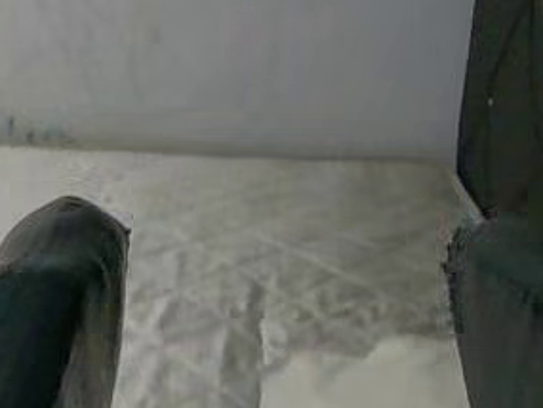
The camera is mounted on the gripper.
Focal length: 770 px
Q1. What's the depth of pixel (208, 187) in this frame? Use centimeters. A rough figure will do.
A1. 124 centimeters.

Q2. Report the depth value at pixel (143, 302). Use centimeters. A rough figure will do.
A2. 91 centimeters.

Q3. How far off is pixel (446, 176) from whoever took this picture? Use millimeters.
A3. 1314 millimeters.

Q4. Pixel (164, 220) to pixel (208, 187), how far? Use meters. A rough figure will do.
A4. 0.13 meters.

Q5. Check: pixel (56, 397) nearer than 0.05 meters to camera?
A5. No.

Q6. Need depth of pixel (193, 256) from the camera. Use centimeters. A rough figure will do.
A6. 103 centimeters.

